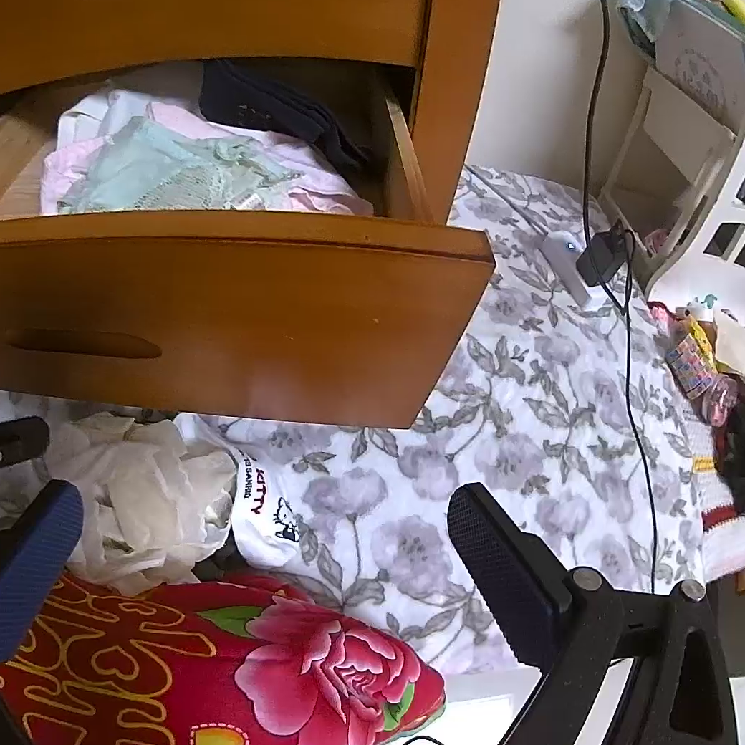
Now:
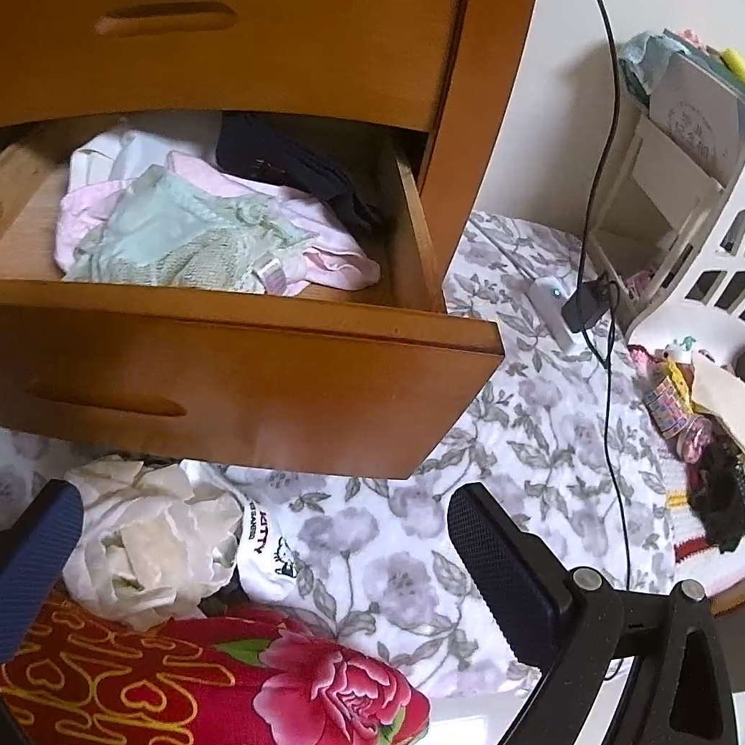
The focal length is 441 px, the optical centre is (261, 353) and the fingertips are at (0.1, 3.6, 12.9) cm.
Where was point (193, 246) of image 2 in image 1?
[168, 185]
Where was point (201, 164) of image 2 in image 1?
[183, 113]
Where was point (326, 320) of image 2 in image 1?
[289, 229]
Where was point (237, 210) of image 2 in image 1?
[215, 149]
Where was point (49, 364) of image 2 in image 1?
[24, 307]
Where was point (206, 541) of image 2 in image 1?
[198, 500]
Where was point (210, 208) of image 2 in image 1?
[188, 149]
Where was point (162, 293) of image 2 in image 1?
[123, 217]
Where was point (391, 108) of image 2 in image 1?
[371, 43]
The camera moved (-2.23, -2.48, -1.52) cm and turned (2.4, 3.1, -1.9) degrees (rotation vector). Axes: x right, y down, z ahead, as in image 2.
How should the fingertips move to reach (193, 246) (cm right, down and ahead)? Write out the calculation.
Same point in image 1: (168, 185)
Lens distortion: too large to triangulate
Depth ≈ 24.4 cm
Right of the camera ≈ -3.9 cm
Down from the camera ≈ -6.1 cm
Offset = (right, down, depth) − fingertips = (-3.9, -6.1, 24.4) − (0.1, 3.6, 12.9) = (-4.0, -9.7, 11.5) cm
Between the fingers? no
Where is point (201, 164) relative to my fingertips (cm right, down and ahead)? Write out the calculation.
Same point in image 1: (183, 113)
Lens distortion: too large to triangulate
Depth ≈ 28.2 cm
Right of the camera ≈ -4.1 cm
Down from the camera ≈ -13.0 cm
Offset = (right, down, depth) − fingertips = (-4.1, -13.0, 28.2) − (0.1, 3.6, 12.9) = (-4.2, -16.6, 15.3) cm
Between the fingers? no
